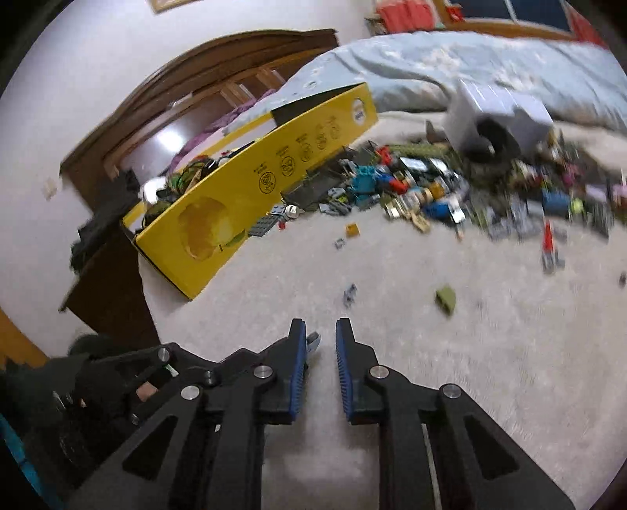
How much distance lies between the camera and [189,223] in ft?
0.696

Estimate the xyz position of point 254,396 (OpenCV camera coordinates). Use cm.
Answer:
(-2.0, 4.2, 6.6)

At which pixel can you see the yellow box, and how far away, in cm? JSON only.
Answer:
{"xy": [250, 195], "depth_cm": 26.2}

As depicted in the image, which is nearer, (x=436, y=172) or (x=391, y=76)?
(x=436, y=172)

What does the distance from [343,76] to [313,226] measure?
2.286 feet

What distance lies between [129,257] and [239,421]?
0.916m

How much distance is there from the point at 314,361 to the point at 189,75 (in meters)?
1.443

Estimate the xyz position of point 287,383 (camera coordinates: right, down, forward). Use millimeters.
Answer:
(-11, 42, 76)

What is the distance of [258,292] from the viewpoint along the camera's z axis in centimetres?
20.0

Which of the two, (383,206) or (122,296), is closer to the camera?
(383,206)

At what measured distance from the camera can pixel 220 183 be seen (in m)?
0.225

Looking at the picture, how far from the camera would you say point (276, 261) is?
0.219 m

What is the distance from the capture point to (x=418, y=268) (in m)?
0.151

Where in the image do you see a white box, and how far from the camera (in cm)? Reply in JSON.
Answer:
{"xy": [498, 117], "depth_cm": 13.2}

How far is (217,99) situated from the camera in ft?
3.121

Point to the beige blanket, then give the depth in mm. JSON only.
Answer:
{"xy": [470, 372], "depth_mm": 94}

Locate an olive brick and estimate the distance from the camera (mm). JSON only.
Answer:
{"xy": [447, 300], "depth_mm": 119}

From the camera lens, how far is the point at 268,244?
24.3 centimetres

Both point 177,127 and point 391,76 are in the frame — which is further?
point 177,127

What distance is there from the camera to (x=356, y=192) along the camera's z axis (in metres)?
0.228

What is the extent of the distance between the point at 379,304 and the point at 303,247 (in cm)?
9.6
